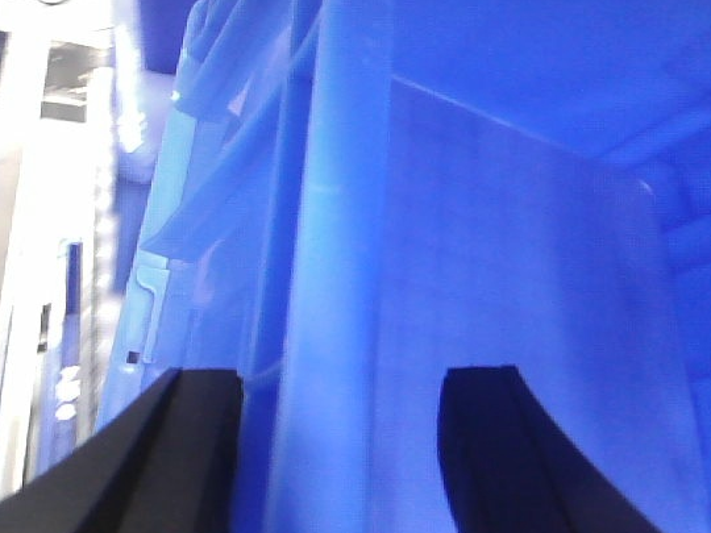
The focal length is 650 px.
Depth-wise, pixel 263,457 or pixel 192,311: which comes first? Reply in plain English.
Pixel 263,457.
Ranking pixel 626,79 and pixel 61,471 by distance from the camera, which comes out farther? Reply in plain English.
The more distant is pixel 626,79.
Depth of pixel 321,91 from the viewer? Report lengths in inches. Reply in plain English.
Approximately 4.1 in.
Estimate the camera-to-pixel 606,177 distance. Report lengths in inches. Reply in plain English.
Around 15.3 in.
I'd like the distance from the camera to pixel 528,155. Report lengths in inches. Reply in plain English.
The depth is 14.3 in.
